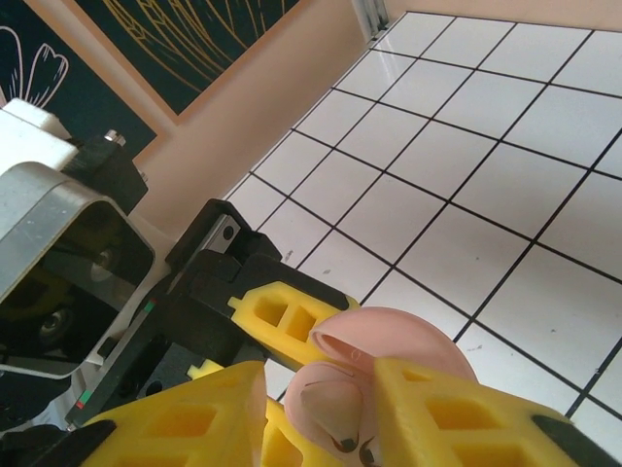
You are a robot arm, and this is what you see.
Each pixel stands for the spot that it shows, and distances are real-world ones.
dist the point at x=159, y=342 to the point at x=123, y=97?
around 509 mm

nearer the camera? the point at x=424, y=168 or the point at x=159, y=342
the point at x=159, y=342

The point at x=512, y=51 — depth?
around 519 mm

